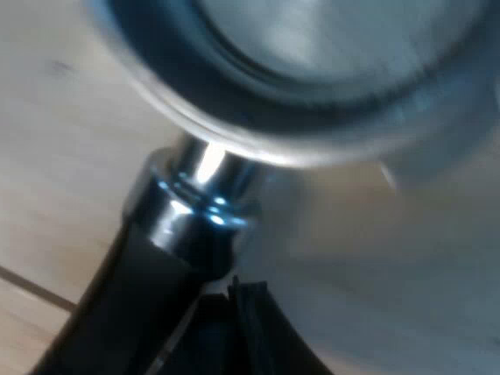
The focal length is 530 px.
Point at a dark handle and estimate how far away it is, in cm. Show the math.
Location: (143, 291)
Endpoints: (69, 320), (145, 370)
Apparent size = √((145 - 69)² + (370 - 320)²) = 91 px
Physical size ≈ 2.0 cm
Depth = focal length · physical size / apparent size = 530 · 2.0 / 91 = 11.6 cm
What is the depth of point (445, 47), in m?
0.096
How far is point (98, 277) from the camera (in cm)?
11.4
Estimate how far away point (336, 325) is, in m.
0.126
